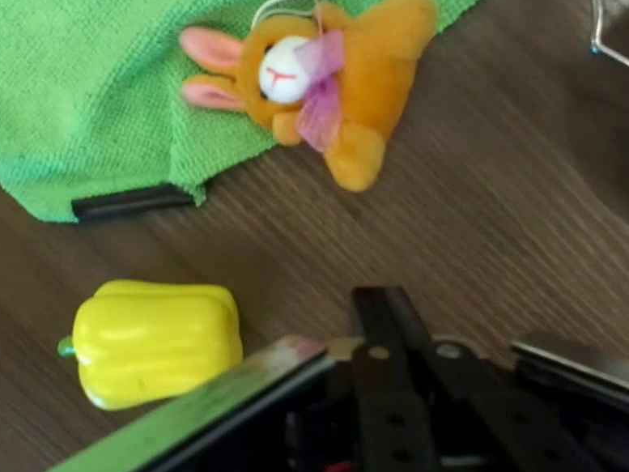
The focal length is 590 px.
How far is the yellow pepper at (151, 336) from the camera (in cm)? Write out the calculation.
Real size ≈ 6.1 cm
Endpoints: (73, 357), (238, 314)
Size in pixels = sqrt((238 - 73)^2 + (357 - 314)^2) = 171 px
Distance = focal length * real size / size in pixels = 590 * 6.1 / 171 = 21.0 cm
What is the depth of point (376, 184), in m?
0.220
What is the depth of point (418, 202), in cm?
21.9
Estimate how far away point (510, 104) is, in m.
0.204
